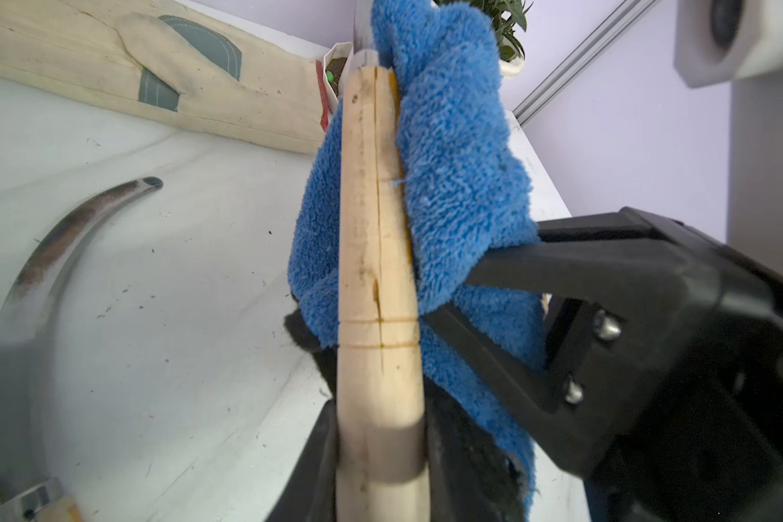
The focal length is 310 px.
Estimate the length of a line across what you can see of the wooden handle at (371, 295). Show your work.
True size ≈ 2.2 cm
Endpoints: (339, 296), (415, 294)
Size in pixels = √((415 - 339)² + (296 - 294)²) = 76 px
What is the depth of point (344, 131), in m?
0.101
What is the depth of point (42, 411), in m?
0.142
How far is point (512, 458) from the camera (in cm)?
10.4
